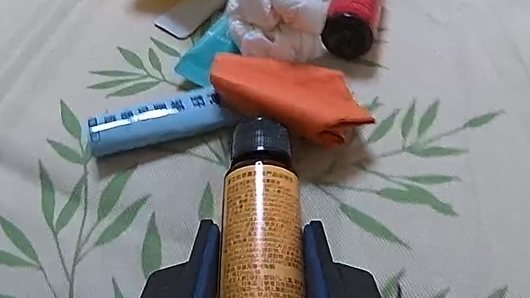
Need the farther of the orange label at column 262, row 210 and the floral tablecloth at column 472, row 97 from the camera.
the floral tablecloth
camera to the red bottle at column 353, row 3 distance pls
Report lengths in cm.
17.6 cm
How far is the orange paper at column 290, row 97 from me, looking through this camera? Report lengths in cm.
14.8 cm
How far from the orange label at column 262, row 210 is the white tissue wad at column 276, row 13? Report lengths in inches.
3.2 in
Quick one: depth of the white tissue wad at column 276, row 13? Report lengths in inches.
6.3 in
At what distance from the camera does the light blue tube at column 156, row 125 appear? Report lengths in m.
0.150 m
